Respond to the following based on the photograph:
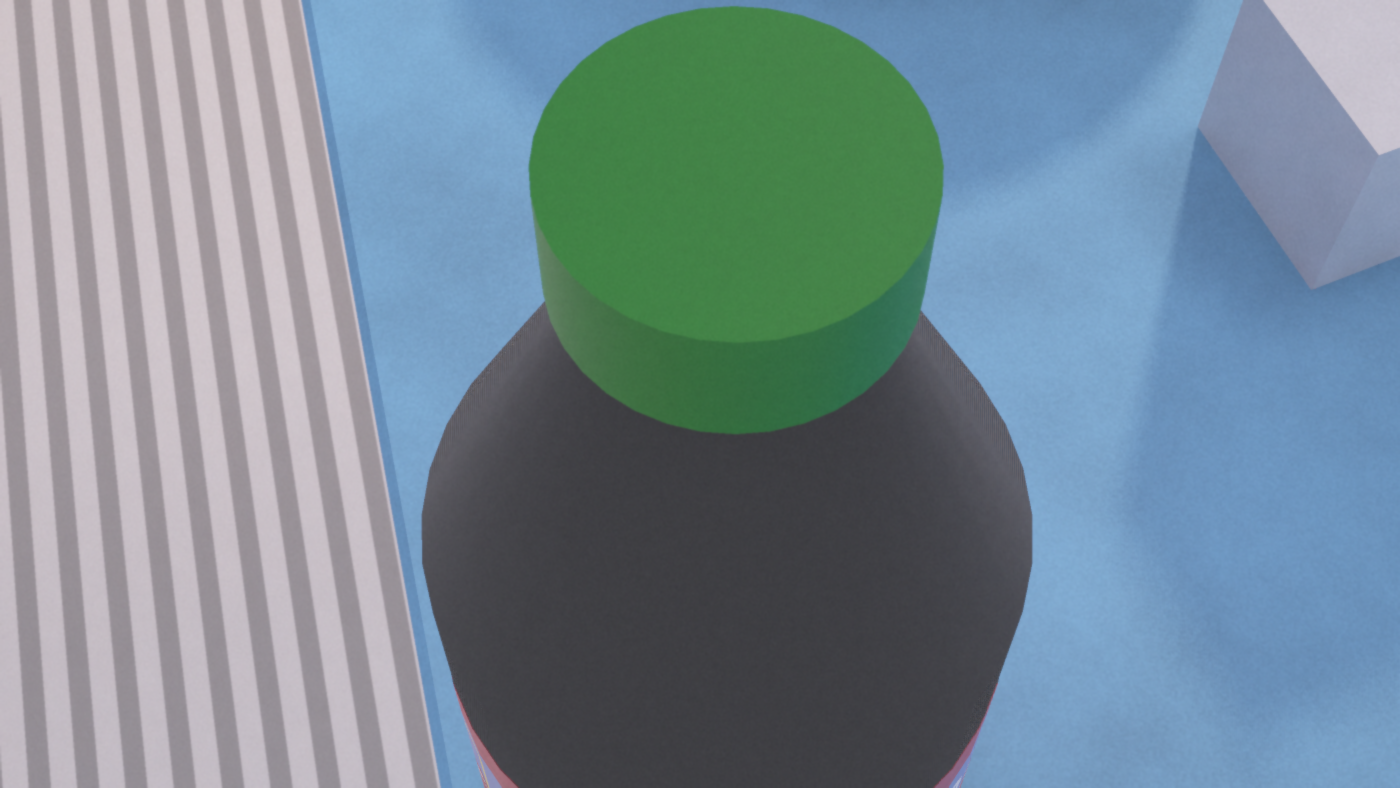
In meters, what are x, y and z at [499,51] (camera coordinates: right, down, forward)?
(-0.040, -0.068, 0.386)

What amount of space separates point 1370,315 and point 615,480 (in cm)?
23.9

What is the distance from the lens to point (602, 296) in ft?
0.44

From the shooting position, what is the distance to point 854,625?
16.4 cm

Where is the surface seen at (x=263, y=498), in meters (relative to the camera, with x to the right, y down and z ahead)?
(-0.249, 0.060, 1.104)

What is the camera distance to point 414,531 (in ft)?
1.09

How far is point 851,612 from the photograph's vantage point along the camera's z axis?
16.3cm

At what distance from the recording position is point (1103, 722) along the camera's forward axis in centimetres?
31.6

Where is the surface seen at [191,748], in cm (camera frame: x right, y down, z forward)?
(-27.1, 18.9, 102.9)

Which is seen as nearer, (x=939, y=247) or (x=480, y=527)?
(x=480, y=527)

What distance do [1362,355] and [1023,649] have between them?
0.09 metres

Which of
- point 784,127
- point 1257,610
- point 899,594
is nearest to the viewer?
point 784,127

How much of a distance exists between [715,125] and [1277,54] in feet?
0.74

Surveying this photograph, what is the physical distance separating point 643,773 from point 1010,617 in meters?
0.04

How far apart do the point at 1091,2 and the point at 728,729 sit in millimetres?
261

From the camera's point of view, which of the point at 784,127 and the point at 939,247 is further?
the point at 939,247

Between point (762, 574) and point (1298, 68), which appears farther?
point (1298, 68)

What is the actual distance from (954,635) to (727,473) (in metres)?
0.03

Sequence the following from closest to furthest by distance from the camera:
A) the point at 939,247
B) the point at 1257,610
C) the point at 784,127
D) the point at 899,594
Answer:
the point at 784,127 → the point at 899,594 → the point at 1257,610 → the point at 939,247

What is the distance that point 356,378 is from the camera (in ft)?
3.75

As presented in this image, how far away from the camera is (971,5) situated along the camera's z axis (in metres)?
0.39

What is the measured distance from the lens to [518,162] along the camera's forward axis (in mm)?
372

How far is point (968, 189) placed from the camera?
1.211 feet
